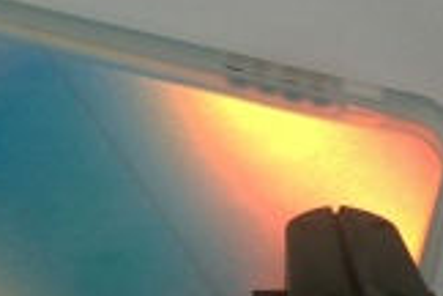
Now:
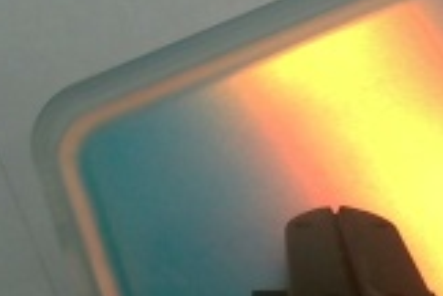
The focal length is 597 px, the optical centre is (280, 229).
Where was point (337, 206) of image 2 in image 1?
moved
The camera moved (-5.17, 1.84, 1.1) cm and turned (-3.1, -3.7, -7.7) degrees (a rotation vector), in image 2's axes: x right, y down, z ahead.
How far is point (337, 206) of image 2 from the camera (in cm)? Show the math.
Same point in image 1: it moved, so can't triangulate
Depth ~ 11.7 cm
